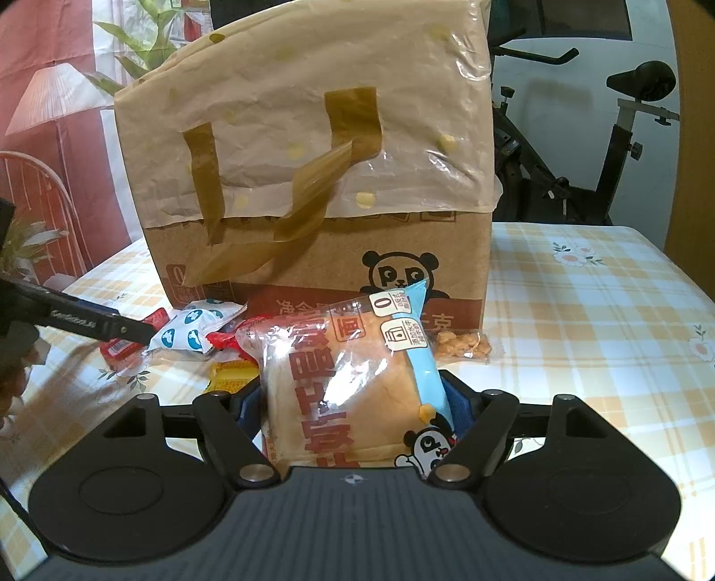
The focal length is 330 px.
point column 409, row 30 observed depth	12.1 cm
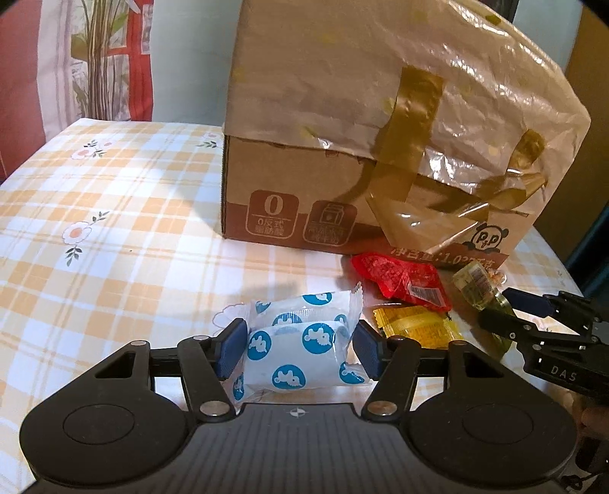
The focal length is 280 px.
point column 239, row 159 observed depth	17.4 cm
